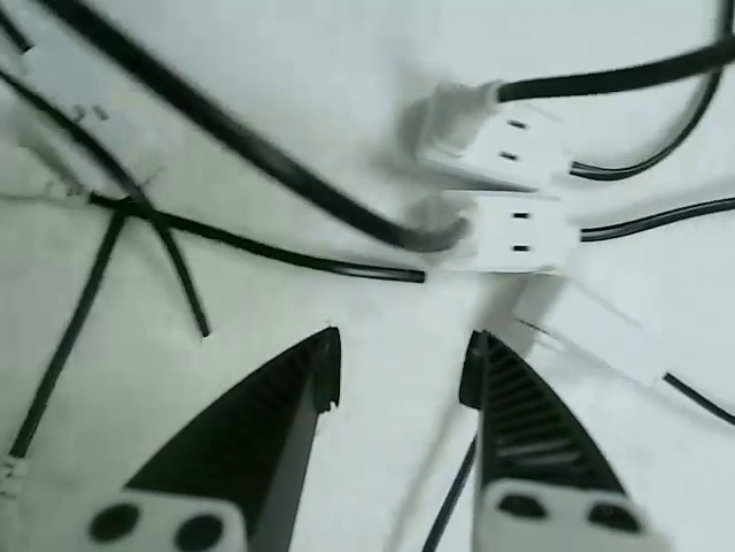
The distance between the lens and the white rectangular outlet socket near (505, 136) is 7.0 in.
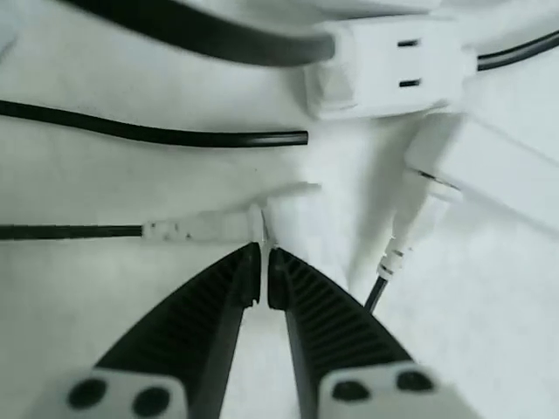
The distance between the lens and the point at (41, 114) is 5.6 in.
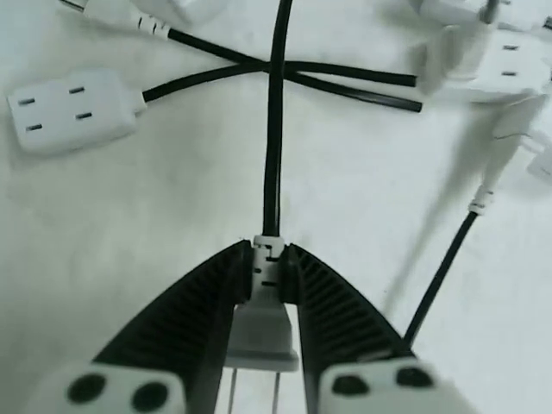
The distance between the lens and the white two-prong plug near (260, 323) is 5.1 in.
